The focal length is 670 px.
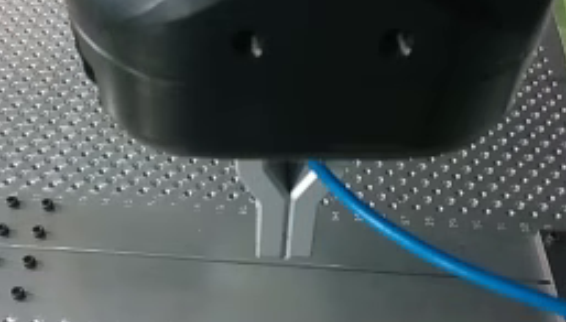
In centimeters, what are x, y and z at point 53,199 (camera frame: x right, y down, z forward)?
(-19.8, 3.3, 56.6)

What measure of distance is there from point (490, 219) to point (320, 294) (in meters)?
0.171

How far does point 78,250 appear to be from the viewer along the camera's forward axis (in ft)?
1.742

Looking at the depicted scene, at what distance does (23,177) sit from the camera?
581mm

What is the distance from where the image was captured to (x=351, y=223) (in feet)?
1.874

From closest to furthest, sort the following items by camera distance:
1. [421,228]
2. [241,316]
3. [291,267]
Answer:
[241,316], [291,267], [421,228]

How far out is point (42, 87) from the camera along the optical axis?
0.668 meters

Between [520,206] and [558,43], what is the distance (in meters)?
0.262

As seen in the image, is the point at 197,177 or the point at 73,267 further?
the point at 197,177

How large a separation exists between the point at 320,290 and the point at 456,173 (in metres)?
0.186

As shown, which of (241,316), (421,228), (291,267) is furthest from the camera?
(421,228)

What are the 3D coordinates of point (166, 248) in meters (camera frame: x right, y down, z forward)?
(-0.095, 0.071, 0.539)

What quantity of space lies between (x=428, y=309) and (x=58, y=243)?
0.983ft

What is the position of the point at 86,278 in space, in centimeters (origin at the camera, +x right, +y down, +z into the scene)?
(-15.4, 9.2, 51.2)

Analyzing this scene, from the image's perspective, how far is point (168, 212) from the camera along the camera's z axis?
56.5 centimetres

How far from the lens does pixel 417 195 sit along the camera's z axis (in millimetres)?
600

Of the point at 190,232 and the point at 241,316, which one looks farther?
the point at 190,232

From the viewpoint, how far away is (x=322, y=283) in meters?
0.526

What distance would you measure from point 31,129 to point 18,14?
194 millimetres

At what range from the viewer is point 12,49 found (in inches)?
27.79

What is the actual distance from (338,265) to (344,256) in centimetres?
1.1

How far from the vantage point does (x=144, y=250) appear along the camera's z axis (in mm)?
536
